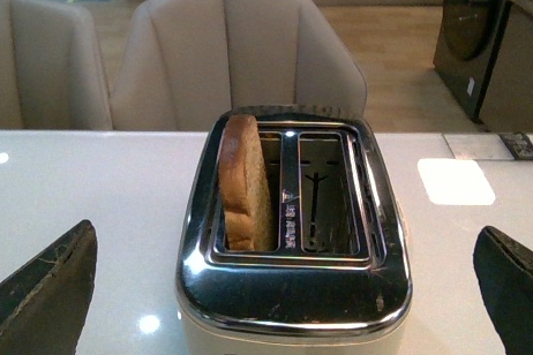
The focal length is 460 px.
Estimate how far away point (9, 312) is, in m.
0.07
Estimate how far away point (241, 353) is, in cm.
26.9
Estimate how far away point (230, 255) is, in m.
0.30
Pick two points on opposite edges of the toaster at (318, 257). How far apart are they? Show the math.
Physical span ≈ 14.9 cm
Opposite edges: (178, 257), (406, 257)
Apparent span = 406 - 178 = 228 px
